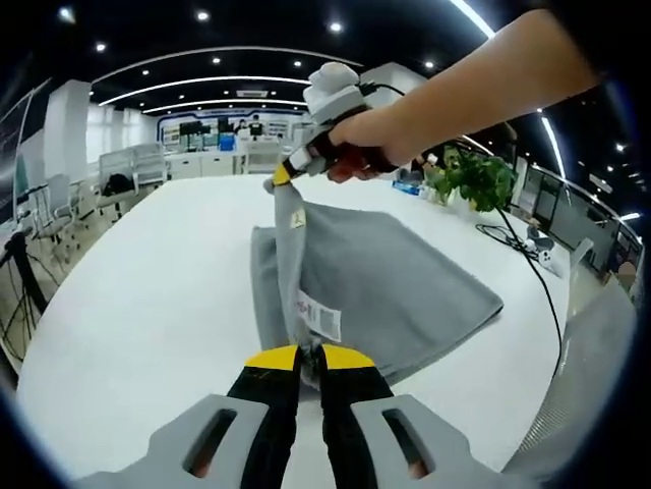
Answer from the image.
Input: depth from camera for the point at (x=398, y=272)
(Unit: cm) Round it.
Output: About 32cm
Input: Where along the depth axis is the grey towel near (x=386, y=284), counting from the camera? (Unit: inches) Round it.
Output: About 12in
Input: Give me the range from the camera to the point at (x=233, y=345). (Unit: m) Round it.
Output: About 0.18m
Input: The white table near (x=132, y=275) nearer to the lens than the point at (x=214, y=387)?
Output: No
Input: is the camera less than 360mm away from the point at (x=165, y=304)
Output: Yes
